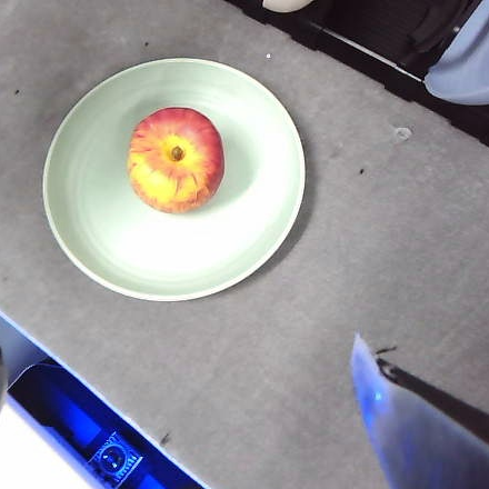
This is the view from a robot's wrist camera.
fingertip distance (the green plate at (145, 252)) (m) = 0.26
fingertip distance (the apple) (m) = 0.23
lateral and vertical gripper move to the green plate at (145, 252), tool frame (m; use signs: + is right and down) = -0.03, 0.06
